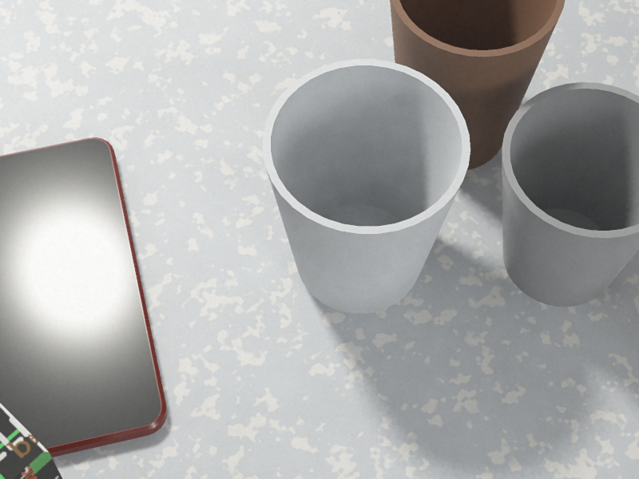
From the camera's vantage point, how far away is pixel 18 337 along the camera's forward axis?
53.3 cm

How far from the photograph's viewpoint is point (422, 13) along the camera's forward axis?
55.5 cm

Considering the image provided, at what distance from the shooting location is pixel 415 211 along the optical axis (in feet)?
1.801

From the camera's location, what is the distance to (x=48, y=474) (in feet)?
1.162

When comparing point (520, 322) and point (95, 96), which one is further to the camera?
point (95, 96)

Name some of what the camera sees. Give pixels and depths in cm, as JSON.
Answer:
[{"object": "cup", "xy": [476, 73], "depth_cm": 50.2}]

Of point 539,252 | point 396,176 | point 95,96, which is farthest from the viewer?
point 95,96

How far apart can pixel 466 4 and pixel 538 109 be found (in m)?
0.074

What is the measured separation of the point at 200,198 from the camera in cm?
57.5

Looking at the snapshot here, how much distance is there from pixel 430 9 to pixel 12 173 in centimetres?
19.5

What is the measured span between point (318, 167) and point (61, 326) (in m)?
0.124

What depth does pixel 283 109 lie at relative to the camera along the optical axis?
49.3 cm

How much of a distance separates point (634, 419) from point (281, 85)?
0.219m

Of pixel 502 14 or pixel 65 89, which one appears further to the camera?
pixel 65 89

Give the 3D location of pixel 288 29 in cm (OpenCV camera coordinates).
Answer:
(-1.5, -10.0, 62.0)

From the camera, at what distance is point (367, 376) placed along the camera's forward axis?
535mm

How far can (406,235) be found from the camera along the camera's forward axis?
47.4 centimetres

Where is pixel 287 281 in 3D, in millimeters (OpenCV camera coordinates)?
(-14, 18, 555)
